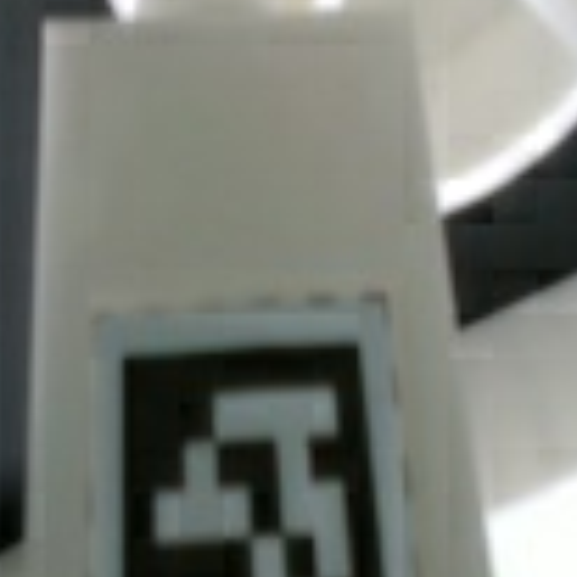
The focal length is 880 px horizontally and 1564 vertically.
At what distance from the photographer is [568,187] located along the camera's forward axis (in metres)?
0.186

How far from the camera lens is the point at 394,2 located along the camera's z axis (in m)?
0.160

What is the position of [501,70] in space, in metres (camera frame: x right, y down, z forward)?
(0.036, -0.021, 0.160)

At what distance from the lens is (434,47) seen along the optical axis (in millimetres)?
165

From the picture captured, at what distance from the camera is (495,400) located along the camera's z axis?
7.17 inches

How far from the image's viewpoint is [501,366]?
0.609 feet

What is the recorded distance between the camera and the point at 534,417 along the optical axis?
17.8cm

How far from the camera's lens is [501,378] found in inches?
7.25

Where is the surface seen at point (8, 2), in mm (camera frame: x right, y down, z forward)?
(-49, -28, 152)

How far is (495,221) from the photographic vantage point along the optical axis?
0.186 m

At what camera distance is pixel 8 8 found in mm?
152
